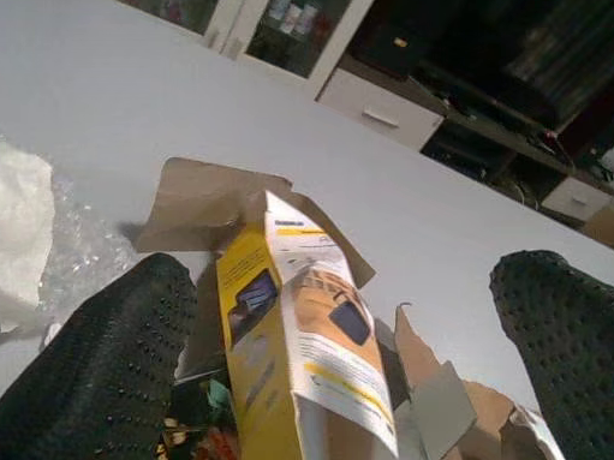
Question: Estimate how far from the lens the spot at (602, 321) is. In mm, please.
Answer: It's about 73 mm away.

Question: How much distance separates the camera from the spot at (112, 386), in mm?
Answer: I'd estimate 65 mm.

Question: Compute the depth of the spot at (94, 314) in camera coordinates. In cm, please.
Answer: I'd say 7.2 cm.

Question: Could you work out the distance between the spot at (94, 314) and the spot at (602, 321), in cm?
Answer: It's about 7.6 cm.

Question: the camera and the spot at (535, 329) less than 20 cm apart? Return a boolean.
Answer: True

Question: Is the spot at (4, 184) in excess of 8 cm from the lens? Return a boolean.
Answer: True

